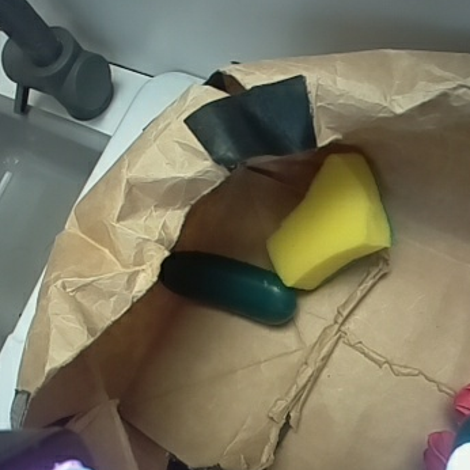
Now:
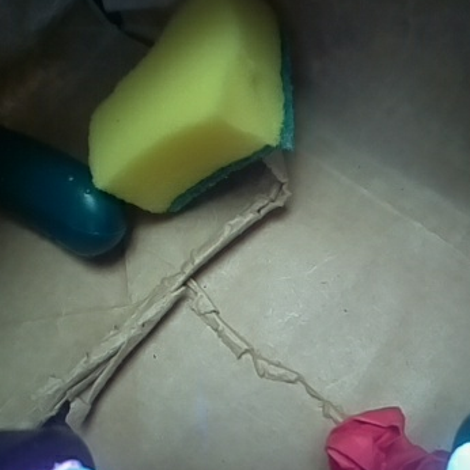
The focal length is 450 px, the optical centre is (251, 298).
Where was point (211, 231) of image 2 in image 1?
[346, 294]
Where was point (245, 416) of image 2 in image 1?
[392, 400]
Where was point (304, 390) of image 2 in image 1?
[424, 378]
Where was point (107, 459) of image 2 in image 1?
[314, 443]
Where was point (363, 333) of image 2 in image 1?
[451, 338]
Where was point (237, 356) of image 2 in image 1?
[379, 366]
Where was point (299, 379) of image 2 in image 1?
[420, 373]
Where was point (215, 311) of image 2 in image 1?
[360, 342]
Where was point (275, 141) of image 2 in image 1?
[389, 244]
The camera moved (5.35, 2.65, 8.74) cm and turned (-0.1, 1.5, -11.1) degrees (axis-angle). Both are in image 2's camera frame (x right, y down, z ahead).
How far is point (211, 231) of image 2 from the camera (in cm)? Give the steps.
Same point in image 1: (346, 294)
Lens distortion: small
Corrected for the turn = (346, 294) rotated by (0.1, -1.5, 11.1) degrees = (333, 310)
Parallax in x = 333 - 211 = 122 px
Pixels from centre = 333 - 251 = 82 px
Depth = (focal length * move right - pixels from centre * move ahead) / parallax = (450 * 5.35 - 82 * 8.74) / 122 = (2407.5 - 716.68) / 122 = 1690.82 / 122 = 13.9 cm
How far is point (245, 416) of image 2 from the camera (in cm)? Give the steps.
Same point in image 1: (392, 400)
Lens distortion: small
Corrected for the turn = (392, 400) rotated by (0.1, -1.5, 11.1) degrees = (357, 422)
Parallax in x = 357 - 245 = 112 px
Pixels from centre = 357 - 251 = 106 px
Depth = (focal length * move right - pixels from centre * move ahead) / parallax = (450 * 5.35 - 106 * 8.74) / 112 = (2407.5 - 926.44) / 112 = 1481.06 / 112 = 13.2 cm
